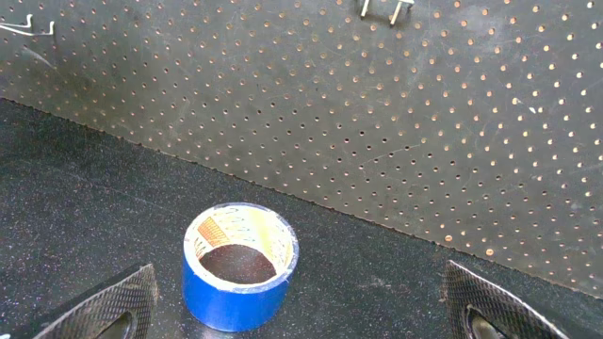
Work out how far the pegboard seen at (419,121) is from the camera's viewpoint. 31.9 cm
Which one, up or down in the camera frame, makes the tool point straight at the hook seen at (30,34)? up
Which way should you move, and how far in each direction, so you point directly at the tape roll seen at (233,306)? left 4.8 cm / down 10.9 cm
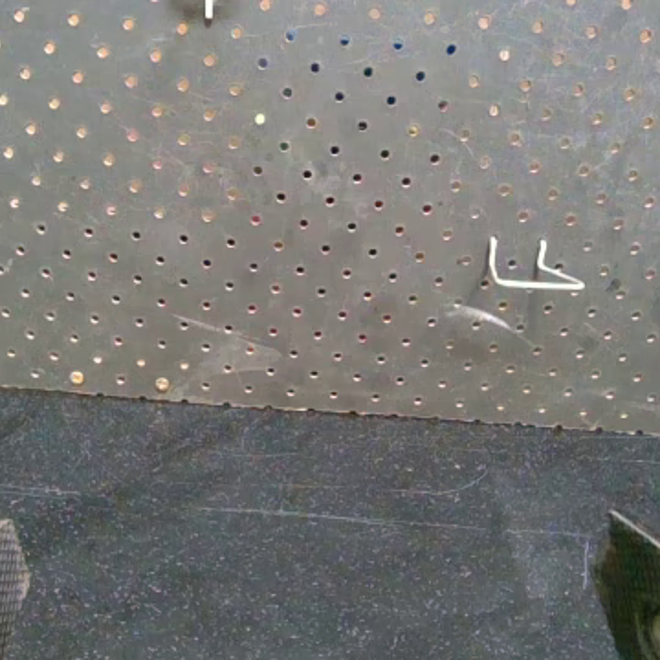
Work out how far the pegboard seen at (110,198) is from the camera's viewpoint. 31.4 cm
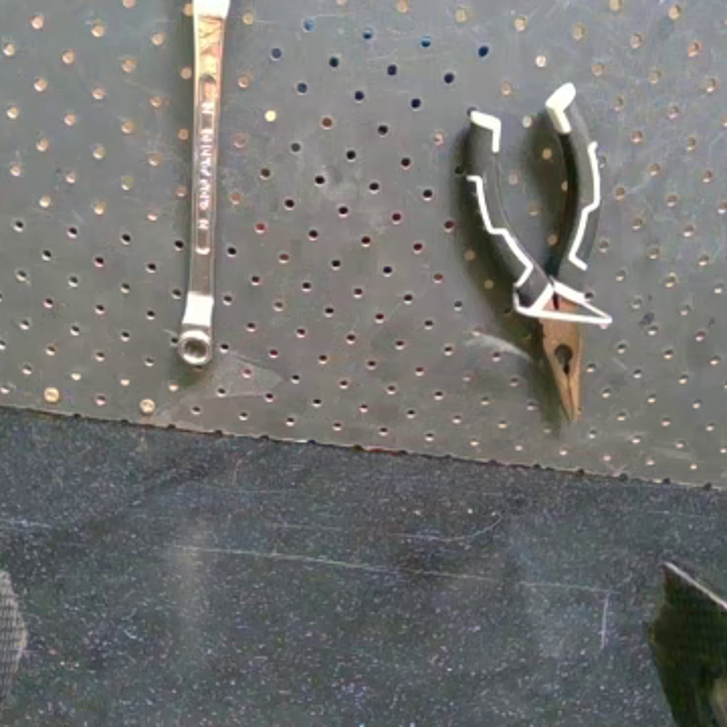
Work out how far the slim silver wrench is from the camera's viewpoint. 27.1 cm
